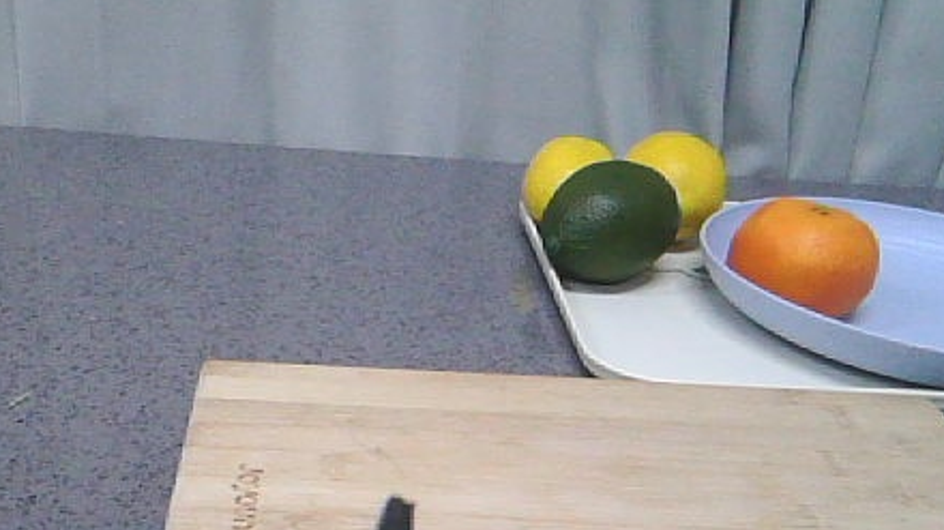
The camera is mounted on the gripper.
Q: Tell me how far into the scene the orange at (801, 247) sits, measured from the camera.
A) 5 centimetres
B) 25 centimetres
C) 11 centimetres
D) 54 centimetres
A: D
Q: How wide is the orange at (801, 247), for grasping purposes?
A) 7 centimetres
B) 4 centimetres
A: A
